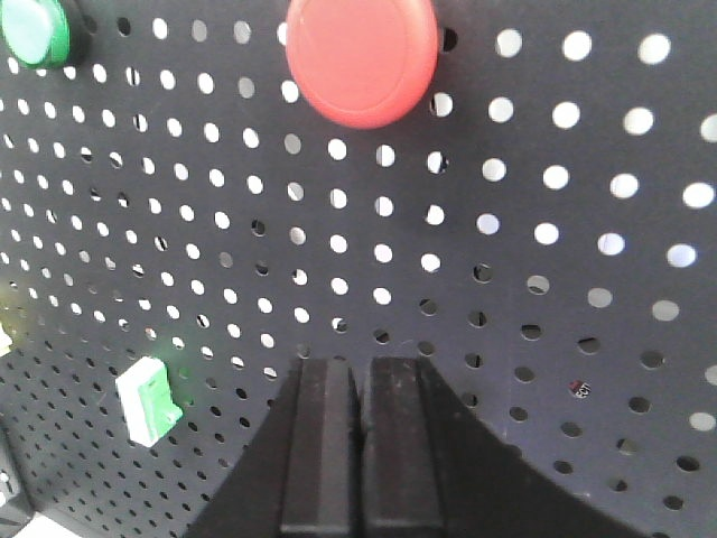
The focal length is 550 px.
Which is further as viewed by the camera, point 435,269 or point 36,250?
point 36,250

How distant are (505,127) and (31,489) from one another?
42.1 centimetres

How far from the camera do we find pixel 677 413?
0.17 meters

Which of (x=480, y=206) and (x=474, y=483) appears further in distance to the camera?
(x=480, y=206)

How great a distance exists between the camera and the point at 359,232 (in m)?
0.19

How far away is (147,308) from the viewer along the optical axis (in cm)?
25.4

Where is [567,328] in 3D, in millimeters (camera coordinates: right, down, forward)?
(64, 24, 170)

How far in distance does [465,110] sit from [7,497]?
0.44m

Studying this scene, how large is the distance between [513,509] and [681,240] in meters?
0.11

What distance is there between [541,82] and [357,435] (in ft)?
0.35

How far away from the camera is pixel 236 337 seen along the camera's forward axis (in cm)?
23.4

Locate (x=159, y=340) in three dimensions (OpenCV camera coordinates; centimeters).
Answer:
(-9.2, 4.2, 25.8)

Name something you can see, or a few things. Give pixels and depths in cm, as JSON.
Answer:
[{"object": "green-based toggle", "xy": [148, 401], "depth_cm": 25.1}, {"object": "big round red button", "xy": [361, 55], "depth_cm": 14.3}]

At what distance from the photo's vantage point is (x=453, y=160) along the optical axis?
0.545ft

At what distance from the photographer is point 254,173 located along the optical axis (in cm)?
19.8

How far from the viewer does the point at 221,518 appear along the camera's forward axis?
67 millimetres

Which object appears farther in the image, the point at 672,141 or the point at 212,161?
the point at 212,161

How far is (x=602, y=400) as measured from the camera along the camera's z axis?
0.17 metres
